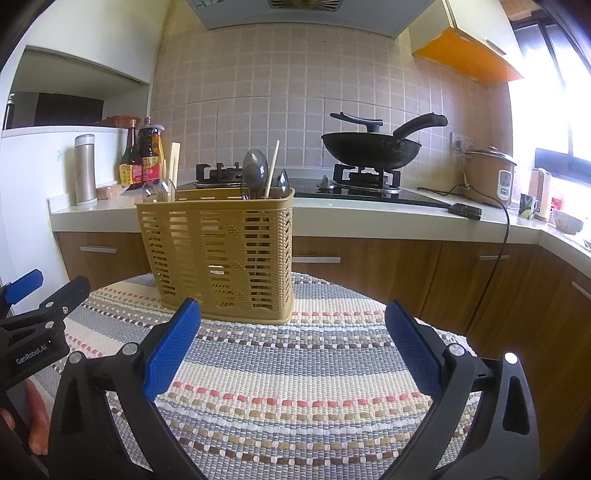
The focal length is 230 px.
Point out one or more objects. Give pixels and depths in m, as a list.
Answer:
- tan slotted plastic utensil basket [222,255]: 0.223 m
- white kitchen counter [369,214]: 0.362 m
- striped woven mat [296,388]: 0.171 m
- black wok [369,151]: 0.540 m

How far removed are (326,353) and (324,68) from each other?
3.326 feet

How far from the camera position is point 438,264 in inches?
16.55

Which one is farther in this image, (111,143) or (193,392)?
(111,143)

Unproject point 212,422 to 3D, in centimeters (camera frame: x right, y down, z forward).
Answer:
(-6.7, 14.9, 13.1)

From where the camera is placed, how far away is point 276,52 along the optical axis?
0.730 meters

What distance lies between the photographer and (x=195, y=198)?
277mm

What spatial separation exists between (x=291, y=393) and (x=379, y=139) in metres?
0.550

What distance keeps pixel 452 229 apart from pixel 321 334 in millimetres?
339

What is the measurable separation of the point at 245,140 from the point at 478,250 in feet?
2.959

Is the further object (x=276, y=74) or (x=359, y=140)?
(x=276, y=74)

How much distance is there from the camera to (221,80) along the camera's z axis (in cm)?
76.6

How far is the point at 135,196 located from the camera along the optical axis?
0.498 meters

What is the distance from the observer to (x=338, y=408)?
0.149 meters

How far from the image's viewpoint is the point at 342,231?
37.3 cm

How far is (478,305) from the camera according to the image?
17.91 inches

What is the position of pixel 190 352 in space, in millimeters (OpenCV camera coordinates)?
(-110, 120, 202)

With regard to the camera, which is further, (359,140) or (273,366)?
(359,140)
